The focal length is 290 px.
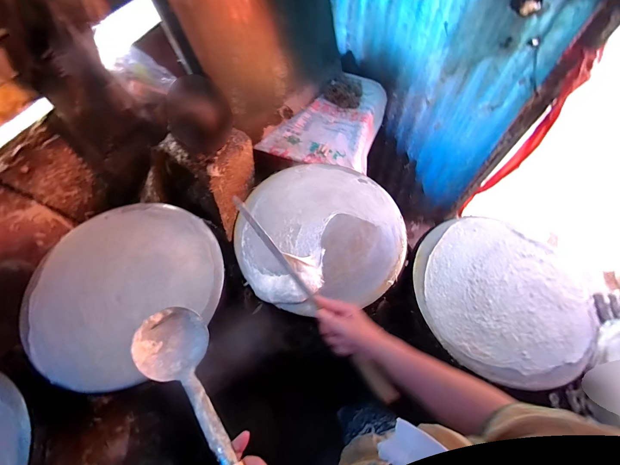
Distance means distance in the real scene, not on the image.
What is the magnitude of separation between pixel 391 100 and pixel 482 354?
958mm

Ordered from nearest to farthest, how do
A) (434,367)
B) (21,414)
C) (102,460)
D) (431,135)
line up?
(434,367) < (21,414) < (102,460) < (431,135)

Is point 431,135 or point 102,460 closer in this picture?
point 102,460

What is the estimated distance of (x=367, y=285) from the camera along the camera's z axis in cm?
58.1

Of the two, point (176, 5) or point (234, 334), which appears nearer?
point (176, 5)

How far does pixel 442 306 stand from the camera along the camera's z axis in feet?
1.991

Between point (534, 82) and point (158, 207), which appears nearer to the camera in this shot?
point (158, 207)

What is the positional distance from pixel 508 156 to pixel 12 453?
61.91 inches

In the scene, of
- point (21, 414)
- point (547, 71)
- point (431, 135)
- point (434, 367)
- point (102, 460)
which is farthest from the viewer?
point (431, 135)

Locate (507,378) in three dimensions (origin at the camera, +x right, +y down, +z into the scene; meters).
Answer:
(0.381, 0.281, 0.558)

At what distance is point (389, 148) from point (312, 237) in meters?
0.877

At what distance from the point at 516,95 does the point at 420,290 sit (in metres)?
0.767

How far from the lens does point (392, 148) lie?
131.5 centimetres

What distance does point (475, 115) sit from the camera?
102.4cm

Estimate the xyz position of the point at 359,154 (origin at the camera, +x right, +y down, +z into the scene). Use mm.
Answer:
(163, -255, 951)

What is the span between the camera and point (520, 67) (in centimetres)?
85.7

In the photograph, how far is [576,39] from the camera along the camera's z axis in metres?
0.772

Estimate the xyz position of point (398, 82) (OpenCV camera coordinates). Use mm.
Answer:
(329, -556, 1079)

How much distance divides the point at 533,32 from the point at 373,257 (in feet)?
2.500

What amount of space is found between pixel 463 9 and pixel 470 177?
2.190ft

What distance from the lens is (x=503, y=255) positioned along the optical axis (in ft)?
2.191

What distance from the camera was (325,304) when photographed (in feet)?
1.664

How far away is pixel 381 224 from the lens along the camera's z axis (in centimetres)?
65.3
